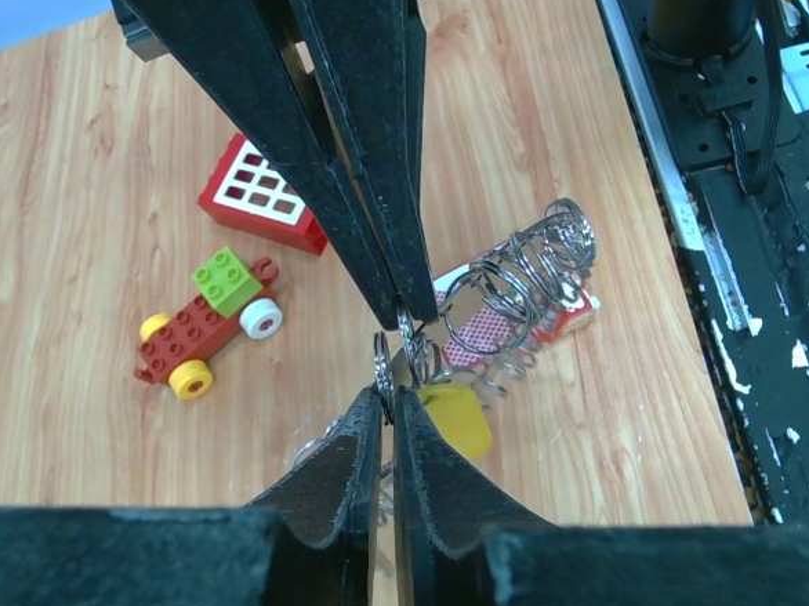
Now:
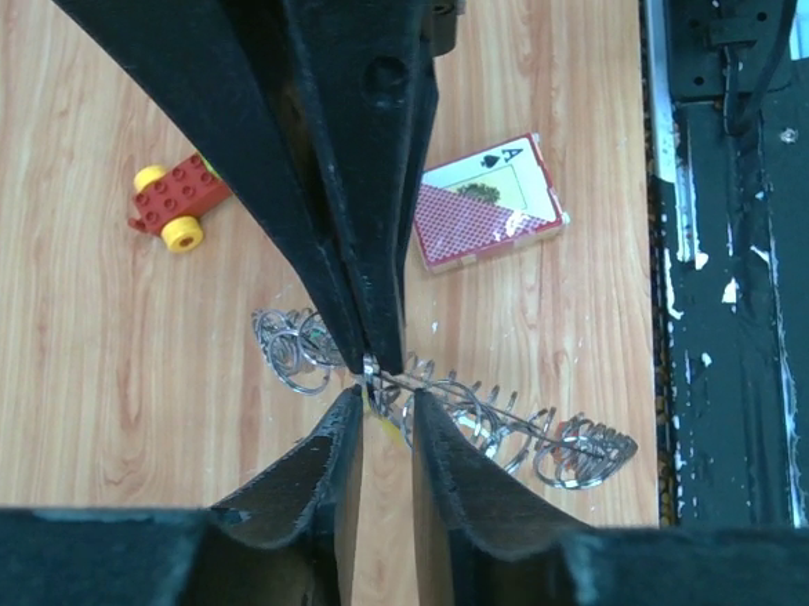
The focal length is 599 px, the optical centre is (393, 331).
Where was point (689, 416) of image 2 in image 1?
[791, 506]
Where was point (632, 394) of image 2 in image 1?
[715, 487]
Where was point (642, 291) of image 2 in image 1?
[697, 369]
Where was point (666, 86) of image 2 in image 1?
[670, 158]
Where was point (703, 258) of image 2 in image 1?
[757, 323]
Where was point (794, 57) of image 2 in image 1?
[797, 110]
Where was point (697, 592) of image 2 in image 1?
on the gripper
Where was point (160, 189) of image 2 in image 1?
[165, 335]
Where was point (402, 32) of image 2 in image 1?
moved
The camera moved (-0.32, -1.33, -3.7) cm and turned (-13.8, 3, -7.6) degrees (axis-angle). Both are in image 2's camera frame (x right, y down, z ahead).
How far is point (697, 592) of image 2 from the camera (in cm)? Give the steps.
Same point in image 1: it moves with the camera, so can't triangulate
Depth by eye ≈ 3.2 cm
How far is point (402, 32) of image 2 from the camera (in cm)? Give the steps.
Same point in image 1: it moved, so can't triangulate
Depth by eye ≈ 9.0 cm
